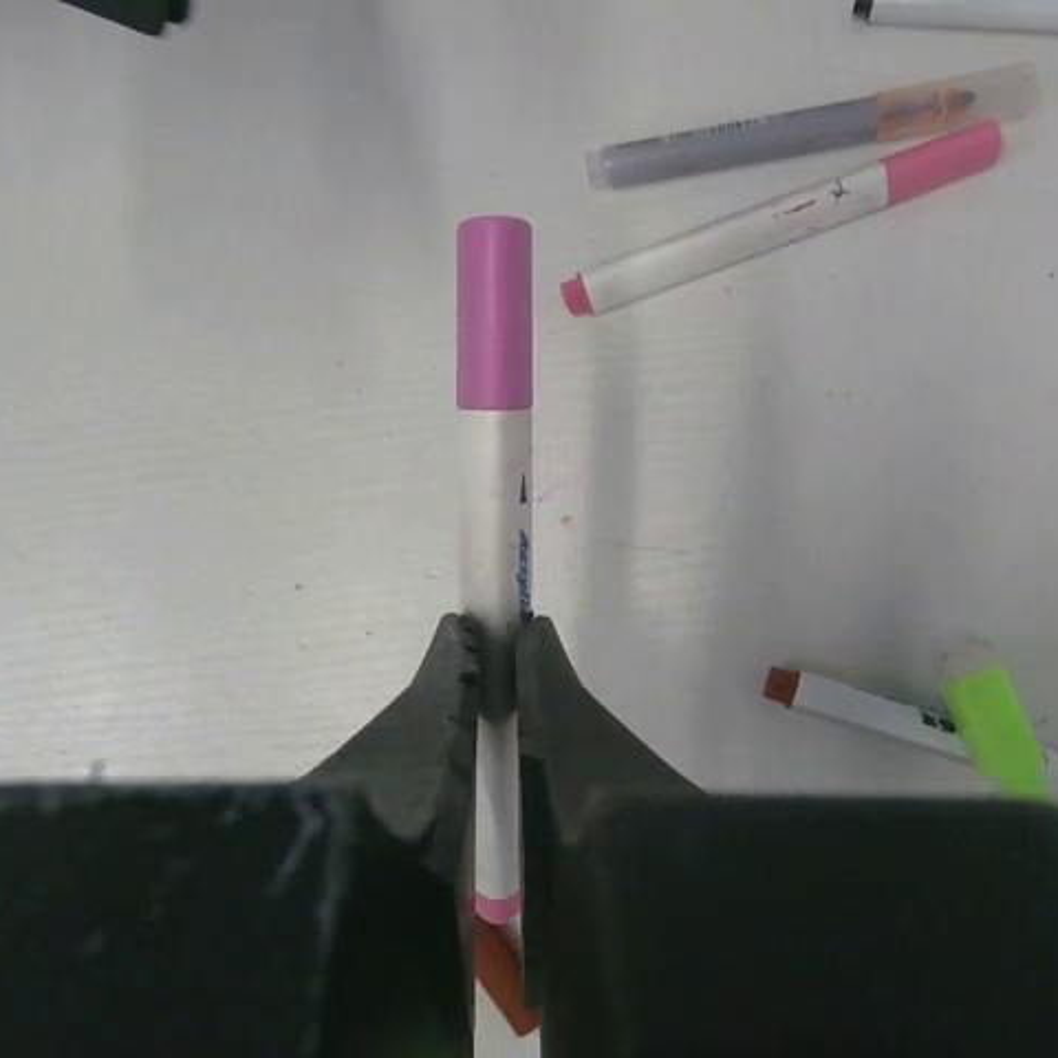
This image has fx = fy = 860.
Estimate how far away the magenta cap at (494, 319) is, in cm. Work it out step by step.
Real size ≈ 3.0 cm
Opposite edges: (494, 217), (494, 408)
Size in pixels = 408 − 217 = 191 px
Distance from the camera = focal length × real size ÷ size in pixels = 860 × 3.0 ÷ 191 = 13.5 cm
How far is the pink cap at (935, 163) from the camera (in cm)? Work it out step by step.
Real size ≈ 3.1 cm
Opposite edges: (888, 182), (1001, 139)
Size in pixels = √((1001 − 888)² + (182 − 139)²) = 121 px
Distance from the camera = focal length × real size ÷ size in pixels = 860 × 3.1 ÷ 121 = 22.0 cm
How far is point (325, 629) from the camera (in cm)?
26.3
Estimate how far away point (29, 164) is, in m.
0.310
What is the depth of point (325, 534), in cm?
26.6
